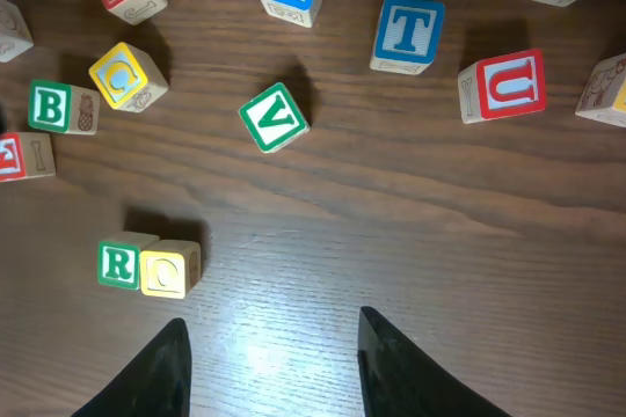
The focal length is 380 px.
[INFO] true width of the green block located at x=270, y=114: 2.9 centimeters.
[INFO] the green block located at x=270, y=114 depth estimate: 21.1 centimeters.
[INFO] depth at the yellow block located at x=116, y=71: 22.5 centimeters.
